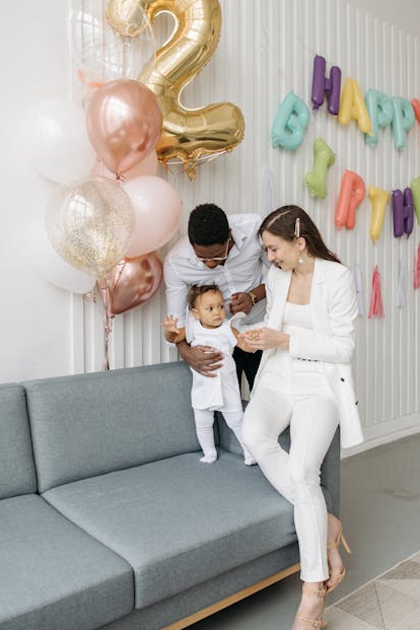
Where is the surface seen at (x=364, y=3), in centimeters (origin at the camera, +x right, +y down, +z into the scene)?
(105, -211, 412)

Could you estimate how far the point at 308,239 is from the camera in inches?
99.2

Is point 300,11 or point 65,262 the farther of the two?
point 300,11

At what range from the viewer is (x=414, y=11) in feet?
14.9

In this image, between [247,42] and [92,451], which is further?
[247,42]

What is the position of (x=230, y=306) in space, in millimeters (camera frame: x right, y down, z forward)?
(95, -37, 2784)

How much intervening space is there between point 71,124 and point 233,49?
4.32 feet

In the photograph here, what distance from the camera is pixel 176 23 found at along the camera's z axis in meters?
2.78

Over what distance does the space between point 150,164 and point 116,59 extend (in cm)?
44

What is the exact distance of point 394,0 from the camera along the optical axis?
4347 millimetres

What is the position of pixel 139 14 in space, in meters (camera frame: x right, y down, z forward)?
(-0.29, -1.25, 2.55)

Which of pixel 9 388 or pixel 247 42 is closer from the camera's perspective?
pixel 9 388

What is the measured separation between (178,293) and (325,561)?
4.16 ft

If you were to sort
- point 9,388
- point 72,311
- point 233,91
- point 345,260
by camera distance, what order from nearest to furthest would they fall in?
point 9,388 → point 72,311 → point 233,91 → point 345,260

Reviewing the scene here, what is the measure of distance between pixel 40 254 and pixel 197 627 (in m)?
1.51

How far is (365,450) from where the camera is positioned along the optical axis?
4.14 meters

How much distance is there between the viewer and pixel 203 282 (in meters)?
2.76

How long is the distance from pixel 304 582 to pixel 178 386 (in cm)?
96

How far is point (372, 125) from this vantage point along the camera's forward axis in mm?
4080

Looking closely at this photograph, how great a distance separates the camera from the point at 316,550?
2036mm

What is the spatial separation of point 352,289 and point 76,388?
115cm

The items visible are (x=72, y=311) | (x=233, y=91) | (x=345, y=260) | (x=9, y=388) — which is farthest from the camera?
(x=345, y=260)

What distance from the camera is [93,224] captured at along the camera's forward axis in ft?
7.03
